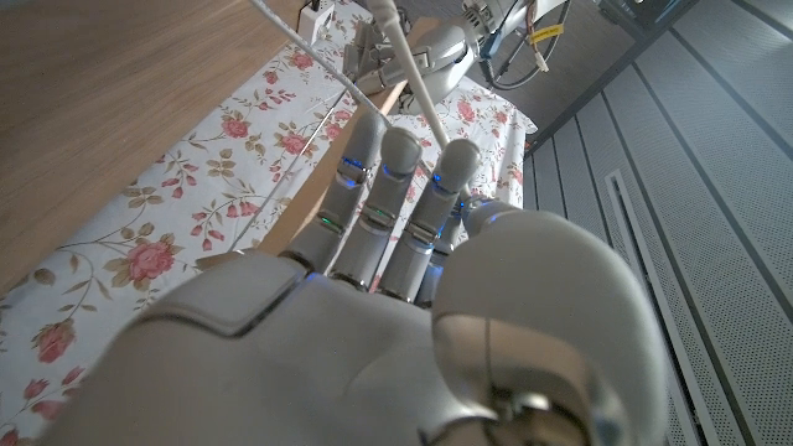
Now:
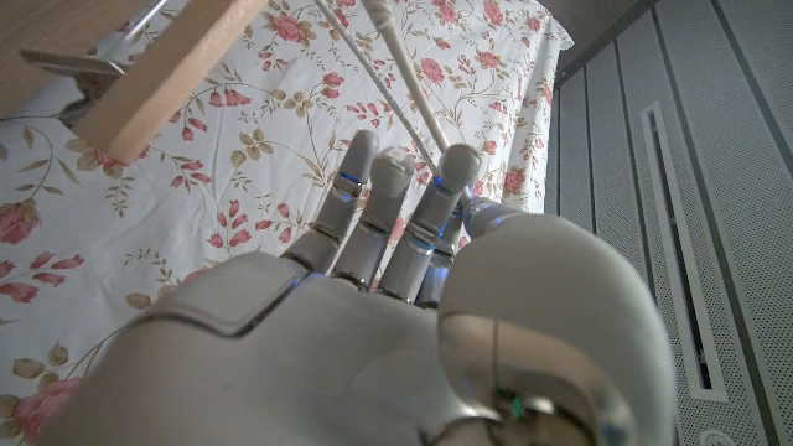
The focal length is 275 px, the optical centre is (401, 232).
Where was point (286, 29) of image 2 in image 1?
[293, 145]
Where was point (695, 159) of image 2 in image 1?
[657, 221]
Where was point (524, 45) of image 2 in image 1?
[494, 136]
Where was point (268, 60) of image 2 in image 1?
[277, 172]
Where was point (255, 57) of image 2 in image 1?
[267, 171]
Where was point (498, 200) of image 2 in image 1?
hidden
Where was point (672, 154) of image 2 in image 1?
[636, 216]
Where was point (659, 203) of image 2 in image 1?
[633, 262]
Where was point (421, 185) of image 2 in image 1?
hidden
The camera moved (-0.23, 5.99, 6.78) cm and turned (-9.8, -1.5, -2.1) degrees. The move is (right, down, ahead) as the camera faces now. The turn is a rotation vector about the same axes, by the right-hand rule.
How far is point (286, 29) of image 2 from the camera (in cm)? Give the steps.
In image 1: (293, 145)
Lens distortion: small, but non-square pixels can throw off triangulation
Depth by eye ≈ 52.1 cm
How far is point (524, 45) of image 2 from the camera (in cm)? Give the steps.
In image 1: (494, 136)
Lens distortion: small, but non-square pixels can throw off triangulation
Depth by eye ≈ 85.7 cm
